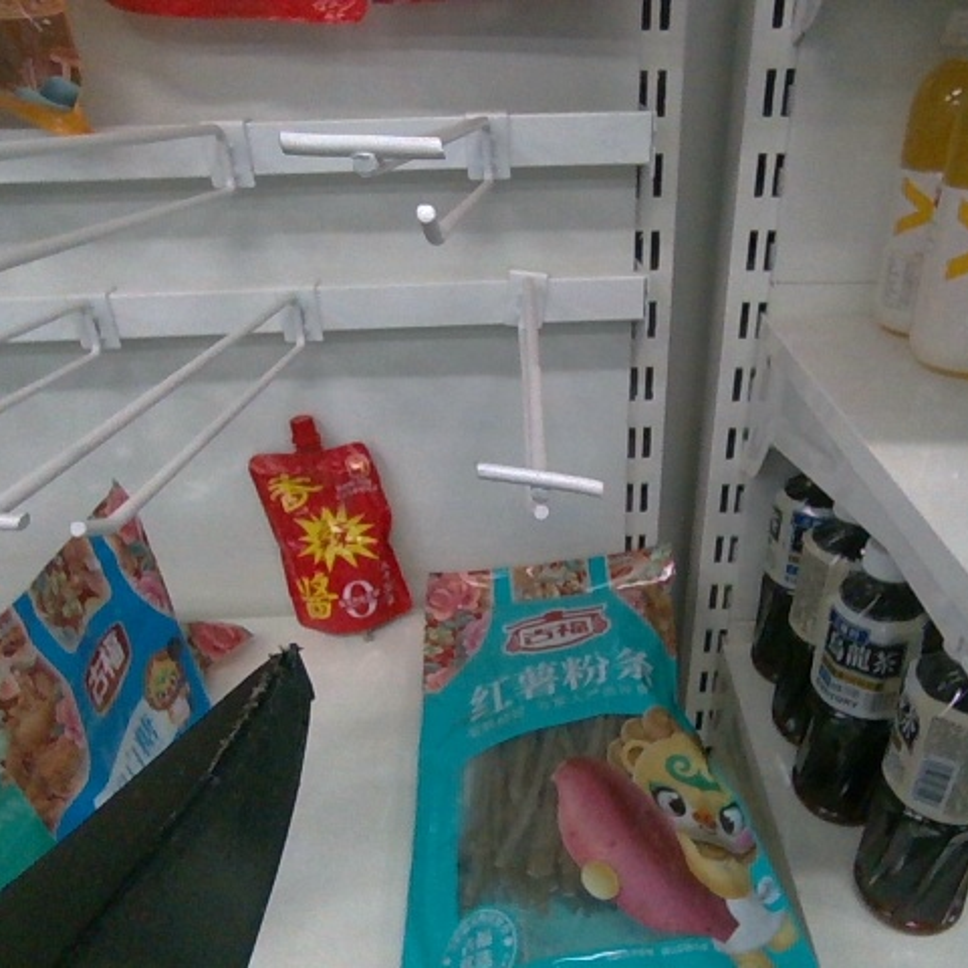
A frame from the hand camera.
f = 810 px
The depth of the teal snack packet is 43.7 cm.
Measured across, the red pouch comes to 8.9 cm.
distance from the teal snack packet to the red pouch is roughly 29.5 cm
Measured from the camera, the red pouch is 61.5 cm away.
